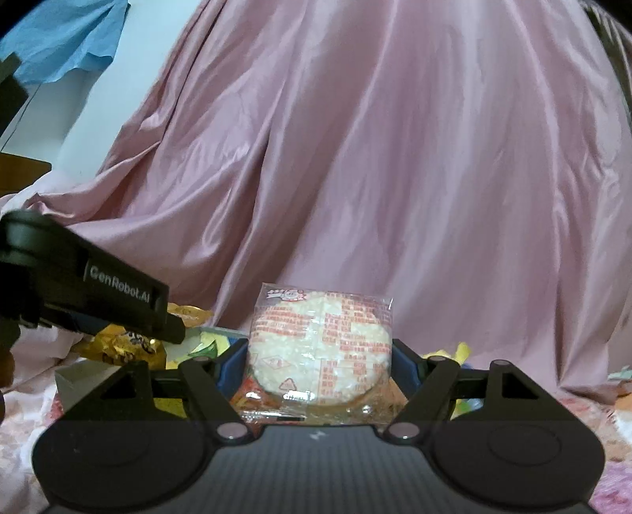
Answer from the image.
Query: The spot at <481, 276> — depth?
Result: roughly 41.2 centimeters
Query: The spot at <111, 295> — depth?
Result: roughly 8.7 centimeters
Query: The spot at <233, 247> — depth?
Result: roughly 40.7 centimeters
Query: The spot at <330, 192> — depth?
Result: roughly 49.9 centimeters
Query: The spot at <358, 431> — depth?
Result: roughly 5.6 centimeters
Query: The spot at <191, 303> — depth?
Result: roughly 40.8 centimeters
